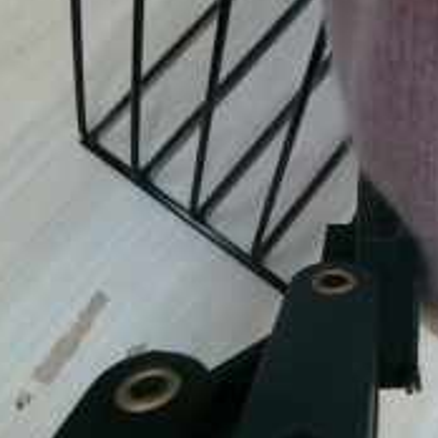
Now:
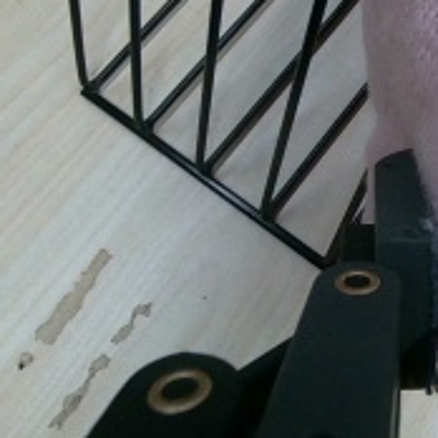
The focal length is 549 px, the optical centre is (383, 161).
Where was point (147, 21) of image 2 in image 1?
[147, 68]
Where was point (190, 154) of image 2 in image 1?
[184, 201]
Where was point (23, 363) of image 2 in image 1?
[22, 403]
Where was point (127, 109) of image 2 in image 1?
[124, 157]
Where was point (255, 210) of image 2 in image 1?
[245, 255]
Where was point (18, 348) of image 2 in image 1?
[17, 388]
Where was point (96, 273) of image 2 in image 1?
[93, 315]
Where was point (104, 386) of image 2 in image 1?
hidden
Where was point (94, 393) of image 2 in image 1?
hidden
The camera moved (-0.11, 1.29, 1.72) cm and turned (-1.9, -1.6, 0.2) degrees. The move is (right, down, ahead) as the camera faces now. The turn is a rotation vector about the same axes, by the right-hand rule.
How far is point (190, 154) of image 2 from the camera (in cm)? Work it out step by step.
In image 1: (184, 201)
Lens distortion: small
With the camera's turn undone = (184, 201) rotated by (1.9, 1.6, -0.2) degrees = (202, 183)
Disparity in y = 183 − 154 = 29 px
Pixels from centre = 183 − 161 = 22 px
Depth = (focal length × move down − pixels from centre × move ahead) ÷ disparity = (549 × 1.29 − 22 × 1.72) ÷ 29 = (708.21 − 37.84) ÷ 29 = 670.37 ÷ 29 = 23.1 cm
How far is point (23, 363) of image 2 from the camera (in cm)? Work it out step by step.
In image 1: (22, 403)
Lens distortion: small
With the camera's turn undone = (22, 403) rotated by (1.9, 1.6, -0.2) degrees = (49, 379)
Disparity in x = 49 − 23 = 26 px
Pixels from centre = 49 − 383 = -334 px
Depth = (focal length × move right − pixels from centre × move ahead) ÷ disparity = (549 × (-0.11) − (-334) × 1.72) ÷ 26 = (-60.39 − (-574.48)) ÷ 26 = 514.09 ÷ 26 = 19.8 cm
